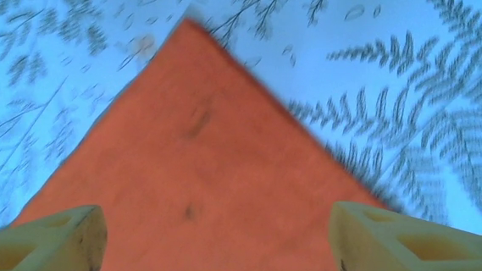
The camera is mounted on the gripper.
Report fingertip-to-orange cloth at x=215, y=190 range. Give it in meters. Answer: 0.082 m
